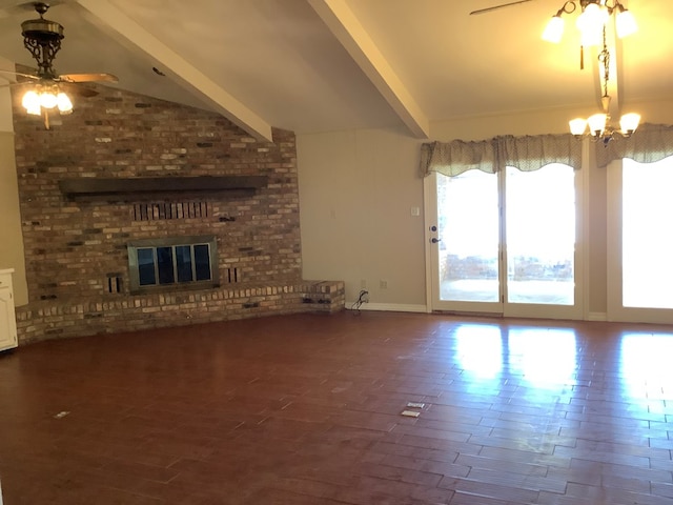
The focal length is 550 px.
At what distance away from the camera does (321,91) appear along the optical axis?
594cm

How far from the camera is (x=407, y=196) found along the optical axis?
21.7ft

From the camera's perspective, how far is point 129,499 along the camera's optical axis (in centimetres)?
269

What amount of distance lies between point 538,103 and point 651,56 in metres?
1.22

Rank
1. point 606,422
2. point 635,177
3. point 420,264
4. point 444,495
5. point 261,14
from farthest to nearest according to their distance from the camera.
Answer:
point 420,264, point 635,177, point 261,14, point 606,422, point 444,495

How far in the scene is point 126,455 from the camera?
317 centimetres

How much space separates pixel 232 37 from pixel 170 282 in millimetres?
3136

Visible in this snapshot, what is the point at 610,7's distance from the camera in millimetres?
3848

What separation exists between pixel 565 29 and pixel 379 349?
10.4 ft

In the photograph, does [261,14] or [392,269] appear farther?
[392,269]

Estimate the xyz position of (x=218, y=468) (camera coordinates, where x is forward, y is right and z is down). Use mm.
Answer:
(2949, -636, 1163)

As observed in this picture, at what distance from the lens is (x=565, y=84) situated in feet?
17.4

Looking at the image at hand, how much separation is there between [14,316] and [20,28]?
9.15 ft

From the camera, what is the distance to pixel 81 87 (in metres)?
4.36

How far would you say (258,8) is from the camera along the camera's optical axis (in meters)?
4.51

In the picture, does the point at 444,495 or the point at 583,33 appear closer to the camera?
the point at 444,495

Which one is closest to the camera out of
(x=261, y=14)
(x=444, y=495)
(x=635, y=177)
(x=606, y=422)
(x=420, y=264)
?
(x=444, y=495)

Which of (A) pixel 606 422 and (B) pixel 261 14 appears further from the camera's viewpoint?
(B) pixel 261 14

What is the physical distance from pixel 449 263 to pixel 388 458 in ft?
12.5

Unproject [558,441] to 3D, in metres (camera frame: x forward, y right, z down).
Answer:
(3.08, 1.25, 1.06)

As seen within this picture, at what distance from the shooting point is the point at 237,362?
16.1 feet

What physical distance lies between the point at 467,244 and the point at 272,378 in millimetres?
3070

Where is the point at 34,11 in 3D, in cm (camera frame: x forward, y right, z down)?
(464, -256, -204)
